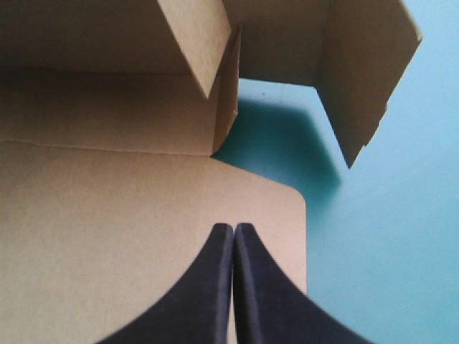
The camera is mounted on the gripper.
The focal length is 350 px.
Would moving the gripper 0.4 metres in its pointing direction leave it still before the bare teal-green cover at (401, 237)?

no

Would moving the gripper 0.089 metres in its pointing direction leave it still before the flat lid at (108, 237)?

yes

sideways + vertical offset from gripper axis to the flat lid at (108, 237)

To center the flat lid at (108, 237) on the tool axis, the gripper moves 11 centimetres to the left and 11 centimetres down.

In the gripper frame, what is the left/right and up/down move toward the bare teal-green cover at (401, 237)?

Move the gripper 15 centimetres to the right and 10 centimetres down.

